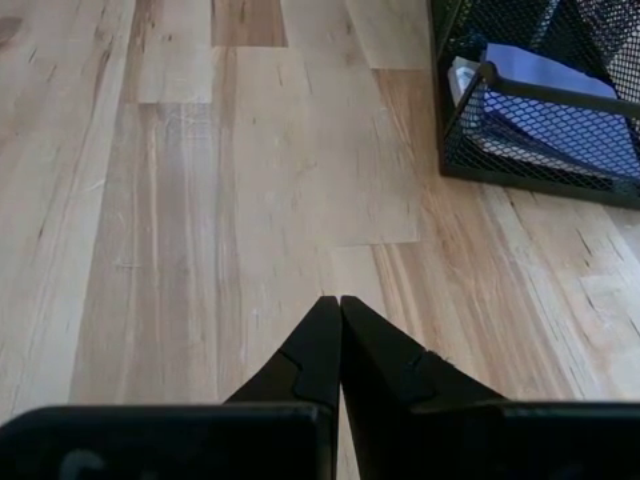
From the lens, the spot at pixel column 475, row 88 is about 7 inches away.
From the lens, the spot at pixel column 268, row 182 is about 7 inches away.
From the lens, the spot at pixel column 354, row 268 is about 7 inches away.
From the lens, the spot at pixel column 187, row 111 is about 8 inches away.
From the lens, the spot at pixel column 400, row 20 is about 11 inches away.
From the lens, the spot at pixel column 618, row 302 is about 7 inches away.
